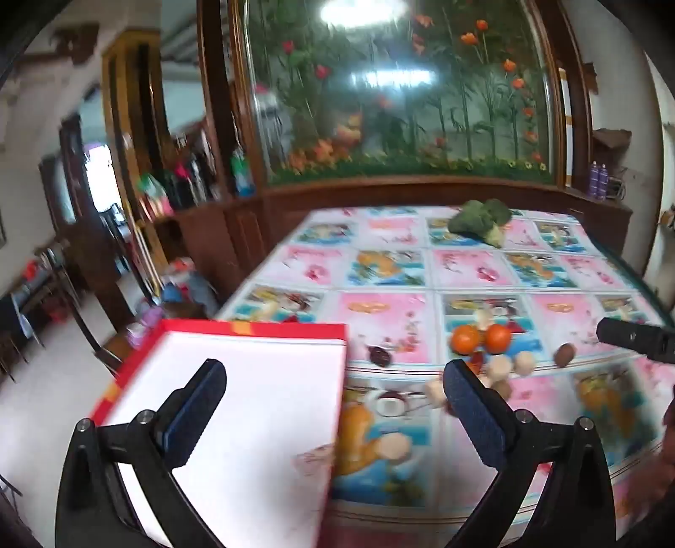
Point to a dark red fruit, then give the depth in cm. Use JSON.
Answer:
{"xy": [381, 355], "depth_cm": 25.5}

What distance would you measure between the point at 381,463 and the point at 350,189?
4.246 ft

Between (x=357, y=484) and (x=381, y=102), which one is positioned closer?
(x=357, y=484)

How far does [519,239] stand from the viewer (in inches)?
18.22

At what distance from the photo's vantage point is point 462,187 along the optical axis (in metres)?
1.145

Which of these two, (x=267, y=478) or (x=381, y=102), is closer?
(x=267, y=478)

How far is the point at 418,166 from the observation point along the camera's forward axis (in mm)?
1241

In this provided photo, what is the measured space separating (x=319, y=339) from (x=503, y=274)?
31.3cm

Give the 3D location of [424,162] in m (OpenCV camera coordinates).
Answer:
(0.477, -0.657, 1.222)

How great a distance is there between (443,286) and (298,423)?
10.75 inches

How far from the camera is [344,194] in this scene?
4.306 feet

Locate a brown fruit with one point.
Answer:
(564, 354)

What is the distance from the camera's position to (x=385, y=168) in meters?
1.287

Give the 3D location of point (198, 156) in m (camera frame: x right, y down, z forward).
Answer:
(-0.949, -0.898, 1.479)

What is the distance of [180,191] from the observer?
1.391 meters

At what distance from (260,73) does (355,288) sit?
150.3cm

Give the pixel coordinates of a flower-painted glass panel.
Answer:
[397,106]

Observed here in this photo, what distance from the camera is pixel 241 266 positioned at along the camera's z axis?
155.9 centimetres

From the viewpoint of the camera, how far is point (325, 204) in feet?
4.496

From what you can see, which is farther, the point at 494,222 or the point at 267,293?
the point at 494,222
